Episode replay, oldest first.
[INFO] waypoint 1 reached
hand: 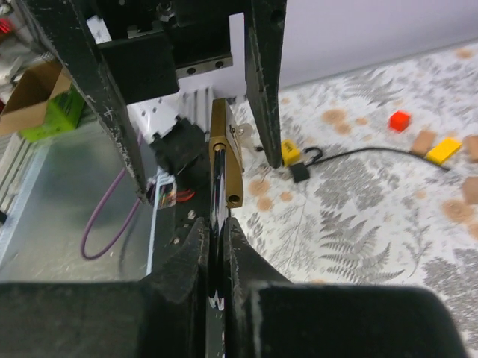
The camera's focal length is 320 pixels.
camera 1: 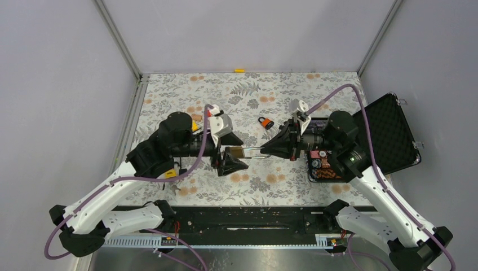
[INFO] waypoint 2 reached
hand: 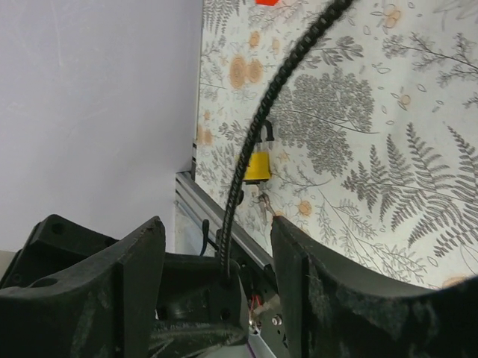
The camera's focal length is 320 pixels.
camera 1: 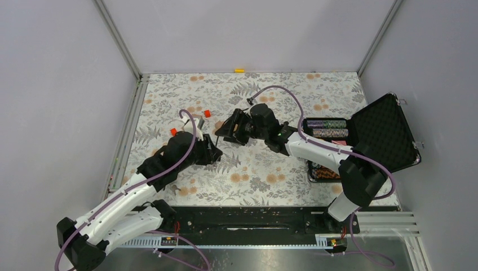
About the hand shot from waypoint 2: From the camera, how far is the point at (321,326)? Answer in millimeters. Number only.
78
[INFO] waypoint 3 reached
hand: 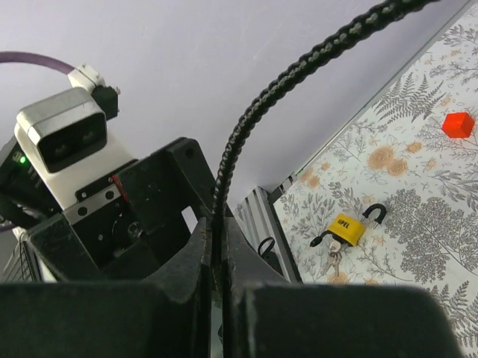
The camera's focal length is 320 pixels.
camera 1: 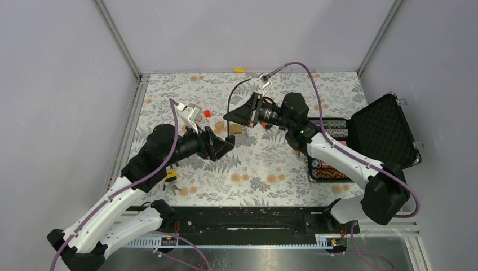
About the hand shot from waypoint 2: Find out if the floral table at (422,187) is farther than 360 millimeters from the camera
no
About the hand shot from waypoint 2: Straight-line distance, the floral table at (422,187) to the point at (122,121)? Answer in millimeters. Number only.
520
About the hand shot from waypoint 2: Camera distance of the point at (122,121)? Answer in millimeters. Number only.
610
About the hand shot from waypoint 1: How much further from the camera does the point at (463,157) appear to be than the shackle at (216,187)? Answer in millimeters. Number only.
387
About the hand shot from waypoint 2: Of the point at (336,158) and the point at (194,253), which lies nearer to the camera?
point at (336,158)
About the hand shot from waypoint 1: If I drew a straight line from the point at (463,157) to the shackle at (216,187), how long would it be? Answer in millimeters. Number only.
537
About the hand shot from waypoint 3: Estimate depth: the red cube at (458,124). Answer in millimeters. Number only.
443
